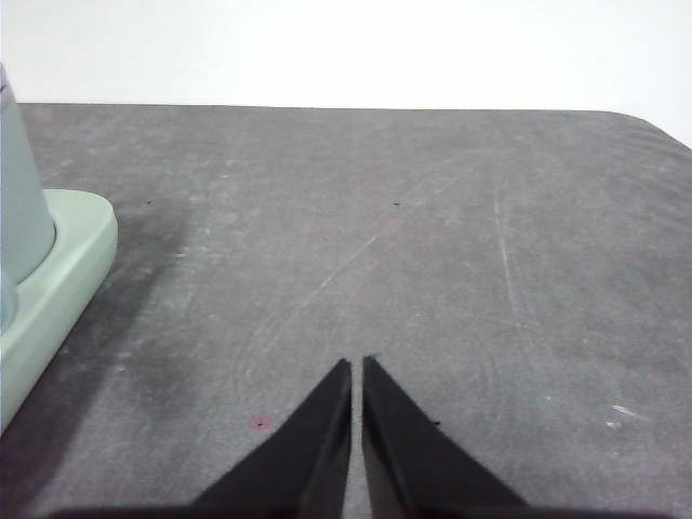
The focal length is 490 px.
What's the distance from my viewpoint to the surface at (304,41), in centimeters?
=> It's roughly 65.3 cm from the lens.
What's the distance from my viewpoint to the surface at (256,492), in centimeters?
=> It's roughly 6.9 cm from the lens.
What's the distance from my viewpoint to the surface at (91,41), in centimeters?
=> It's roughly 63.8 cm from the lens.
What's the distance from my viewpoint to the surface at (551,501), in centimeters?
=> It's roughly 22.3 cm from the lens.
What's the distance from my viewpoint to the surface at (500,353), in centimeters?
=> It's roughly 30.0 cm from the lens.
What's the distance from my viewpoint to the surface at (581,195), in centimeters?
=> It's roughly 48.8 cm from the lens.
